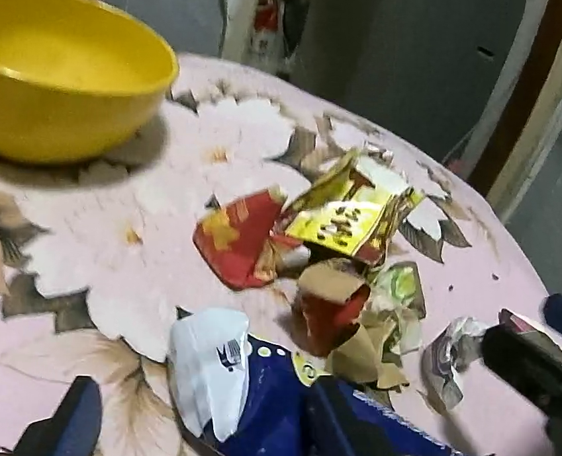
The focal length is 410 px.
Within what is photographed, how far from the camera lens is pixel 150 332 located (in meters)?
0.138

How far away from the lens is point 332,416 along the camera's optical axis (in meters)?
0.093

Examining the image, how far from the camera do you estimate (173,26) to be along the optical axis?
589 mm

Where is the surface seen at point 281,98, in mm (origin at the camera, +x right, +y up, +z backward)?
(3, 99, -300)

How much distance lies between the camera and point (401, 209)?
0.680 ft

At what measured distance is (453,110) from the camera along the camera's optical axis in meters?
1.156

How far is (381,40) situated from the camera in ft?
3.261

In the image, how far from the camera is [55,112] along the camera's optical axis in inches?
5.80

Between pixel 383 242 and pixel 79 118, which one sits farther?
pixel 383 242

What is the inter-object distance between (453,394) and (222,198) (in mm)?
154

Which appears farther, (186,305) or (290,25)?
(290,25)

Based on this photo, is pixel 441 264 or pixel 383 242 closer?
pixel 383 242

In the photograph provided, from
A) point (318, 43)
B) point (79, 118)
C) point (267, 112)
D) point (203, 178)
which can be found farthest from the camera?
point (318, 43)

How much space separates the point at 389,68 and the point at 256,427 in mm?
1117

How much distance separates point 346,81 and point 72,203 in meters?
1.032

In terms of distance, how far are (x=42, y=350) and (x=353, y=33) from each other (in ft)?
3.739

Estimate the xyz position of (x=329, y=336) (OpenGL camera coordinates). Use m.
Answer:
(0.019, -0.040, -0.151)

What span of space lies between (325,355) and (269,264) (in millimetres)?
51

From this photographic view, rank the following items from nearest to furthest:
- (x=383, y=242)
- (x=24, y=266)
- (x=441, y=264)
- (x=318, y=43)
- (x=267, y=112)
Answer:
(x=24, y=266) < (x=383, y=242) < (x=441, y=264) < (x=267, y=112) < (x=318, y=43)

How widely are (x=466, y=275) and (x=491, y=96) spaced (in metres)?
1.141

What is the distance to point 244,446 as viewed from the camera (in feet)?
0.335

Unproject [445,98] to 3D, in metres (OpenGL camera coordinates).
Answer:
(0.513, 0.400, -1.128)

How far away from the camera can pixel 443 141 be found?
1.223 metres
